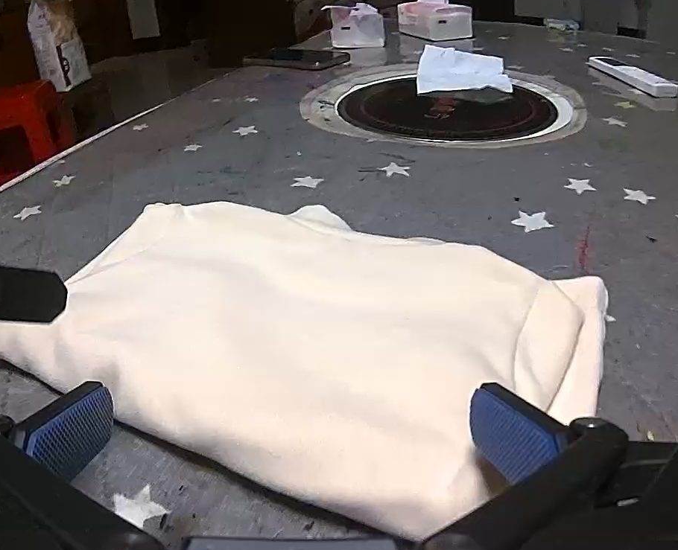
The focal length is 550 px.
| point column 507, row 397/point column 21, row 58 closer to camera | point column 507, row 397 |
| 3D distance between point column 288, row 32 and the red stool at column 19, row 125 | 287cm |
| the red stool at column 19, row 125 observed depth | 175cm |
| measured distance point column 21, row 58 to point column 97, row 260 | 226cm |
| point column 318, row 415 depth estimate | 19cm |
